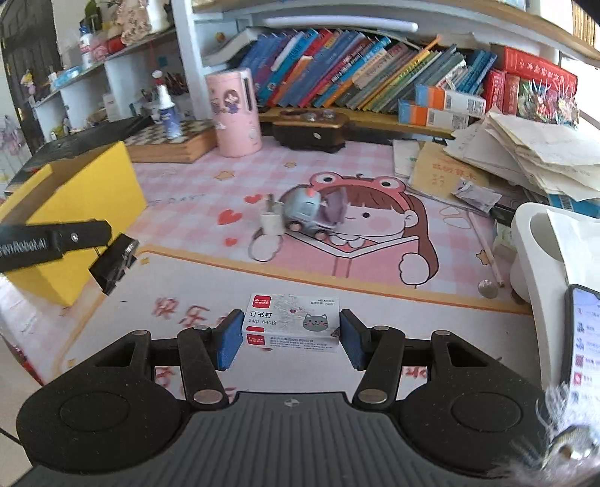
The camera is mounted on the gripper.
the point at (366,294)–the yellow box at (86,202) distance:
0.34 metres.
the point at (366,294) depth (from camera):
0.24 metres.
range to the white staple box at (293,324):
0.13 metres.
